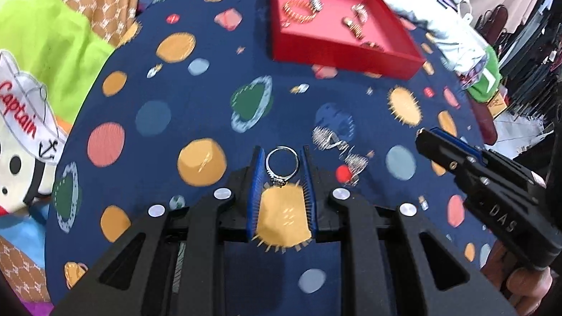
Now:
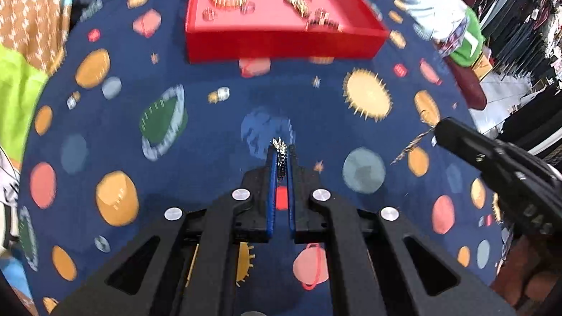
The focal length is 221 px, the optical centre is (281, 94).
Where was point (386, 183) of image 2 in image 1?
[416, 175]
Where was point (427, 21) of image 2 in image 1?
[452, 55]
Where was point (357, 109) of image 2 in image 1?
[397, 116]
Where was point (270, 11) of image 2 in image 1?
[331, 29]
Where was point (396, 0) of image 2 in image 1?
[427, 34]
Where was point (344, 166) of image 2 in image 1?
[387, 157]
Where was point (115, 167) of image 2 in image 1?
[203, 134]
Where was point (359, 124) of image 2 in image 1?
[398, 128]
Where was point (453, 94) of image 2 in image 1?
[468, 118]
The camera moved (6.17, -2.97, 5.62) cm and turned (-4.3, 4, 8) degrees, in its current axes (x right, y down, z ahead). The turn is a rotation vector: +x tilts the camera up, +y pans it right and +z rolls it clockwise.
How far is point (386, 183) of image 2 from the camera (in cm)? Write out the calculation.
In image 1: (416, 175)
Lens distortion: too large to triangulate
Depth by eye ≈ 19.7 cm
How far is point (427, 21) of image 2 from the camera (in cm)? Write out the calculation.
In image 1: (452, 55)
Lens distortion: too large to triangulate
Depth by eye ≈ 51.5 cm
